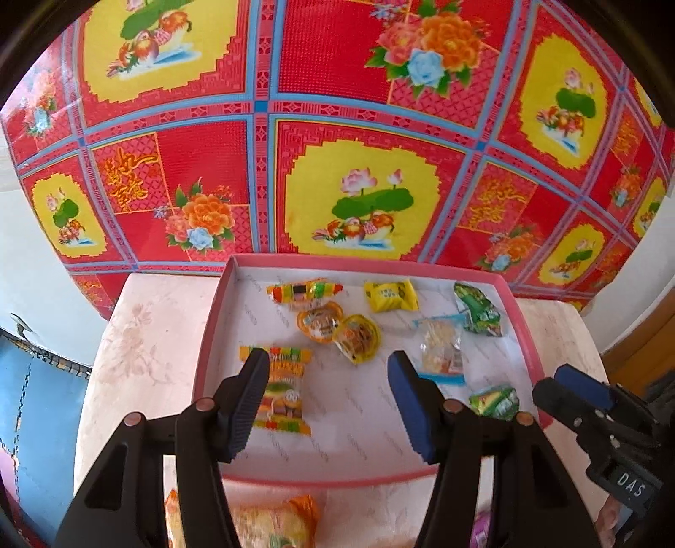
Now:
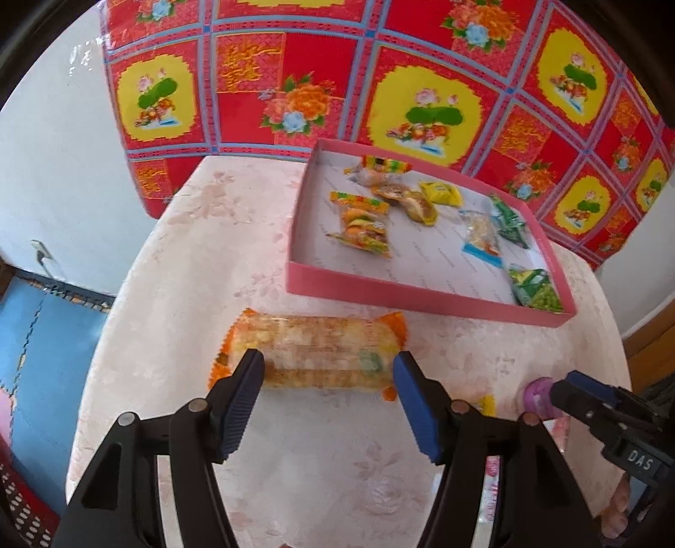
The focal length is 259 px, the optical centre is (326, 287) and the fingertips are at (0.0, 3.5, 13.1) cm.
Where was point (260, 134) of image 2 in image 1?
[172, 253]
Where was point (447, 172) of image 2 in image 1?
[398, 265]
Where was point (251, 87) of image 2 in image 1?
[143, 205]
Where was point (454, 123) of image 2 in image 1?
[401, 207]
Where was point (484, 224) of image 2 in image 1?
[441, 340]
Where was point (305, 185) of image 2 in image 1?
[213, 331]
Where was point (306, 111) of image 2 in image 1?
[208, 226]
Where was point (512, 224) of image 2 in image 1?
[482, 319]
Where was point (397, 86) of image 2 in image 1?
[313, 174]
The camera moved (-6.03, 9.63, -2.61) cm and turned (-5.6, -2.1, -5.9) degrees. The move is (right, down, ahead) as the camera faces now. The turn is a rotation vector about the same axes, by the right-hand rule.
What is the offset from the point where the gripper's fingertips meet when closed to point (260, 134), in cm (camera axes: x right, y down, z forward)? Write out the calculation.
In image 1: (172, 253)
Lens distortion: too large to triangulate
Depth ≈ 23.3 cm
Right of the camera ≈ -7.0 cm
Down from the camera ≈ -16.2 cm
Offset = (right, down, depth) − fingertips = (-7.0, -16.2, 23.3) − (0.0, 3.5, 13.1) = (-7.0, -19.7, 10.2) cm
Would closing now pinch that exact spot? no
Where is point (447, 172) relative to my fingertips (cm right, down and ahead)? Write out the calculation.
In image 1: (398, 265)
Lens distortion: too large to triangulate
Depth ≈ 25.0 cm
Right of the camera ≈ 13.7 cm
Down from the camera ≈ -13.1 cm
Offset = (right, down, depth) − fingertips = (13.7, -13.1, 25.0) − (0.0, 3.5, 13.1) = (13.7, -16.6, 11.9) cm
Would closing now pinch that exact spot? no
